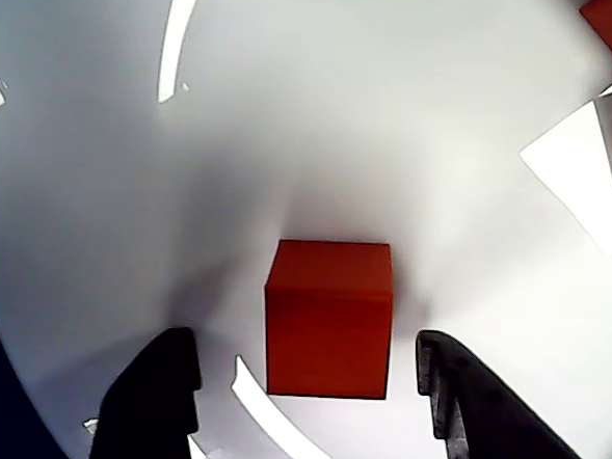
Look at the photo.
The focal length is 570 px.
the white plate at (333, 142) range from camera: 97 mm
pixel (488, 217) camera range: 99 mm
the red cube at (330, 318) depth estimate: 89 mm
depth to pixel (495, 185): 97 mm
pixel (331, 134) depth from viewpoint: 97 mm
pixel (344, 264) depth (from camera): 96 mm
